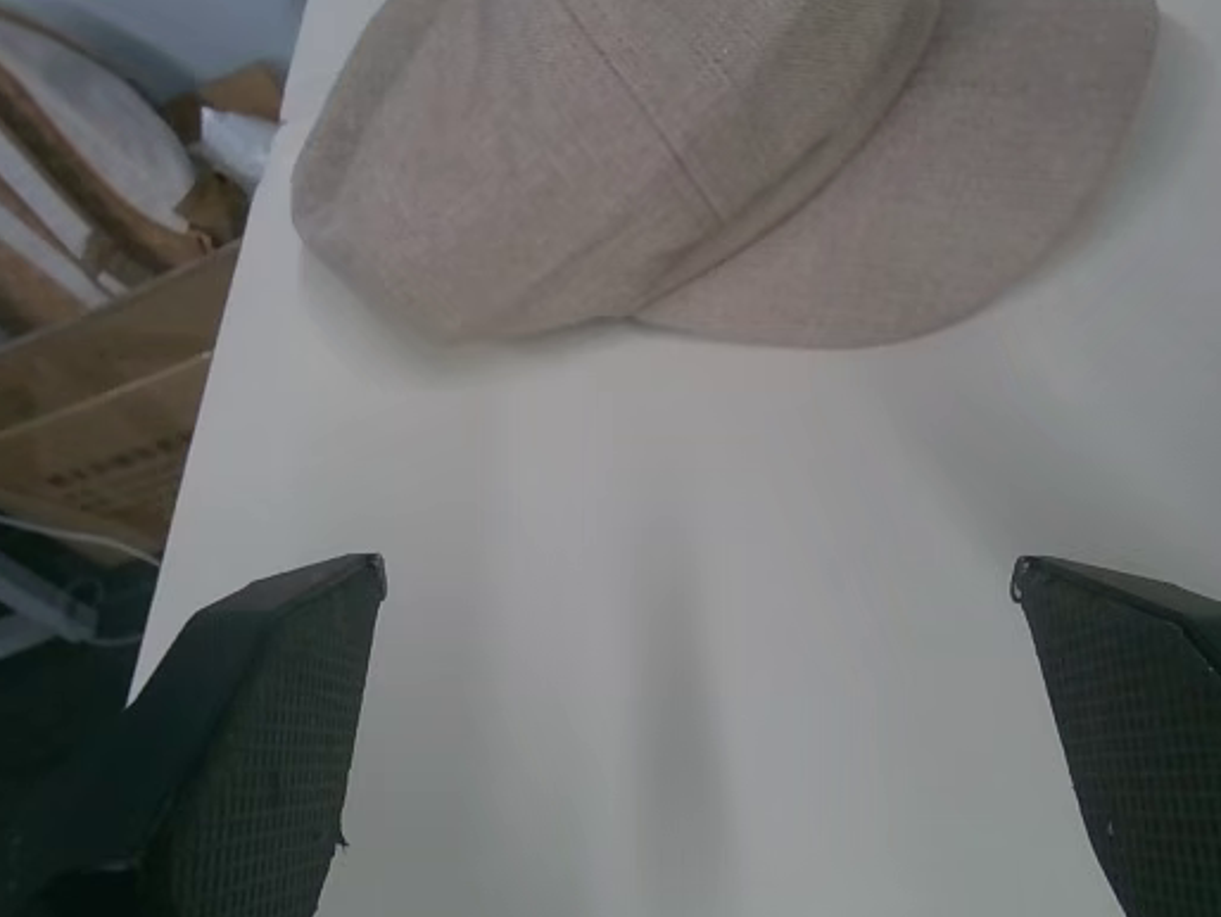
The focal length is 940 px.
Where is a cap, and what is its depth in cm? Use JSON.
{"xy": [682, 124], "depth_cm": 22.5}
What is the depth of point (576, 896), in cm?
20.1
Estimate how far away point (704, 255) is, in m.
0.260
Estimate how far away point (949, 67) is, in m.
0.268
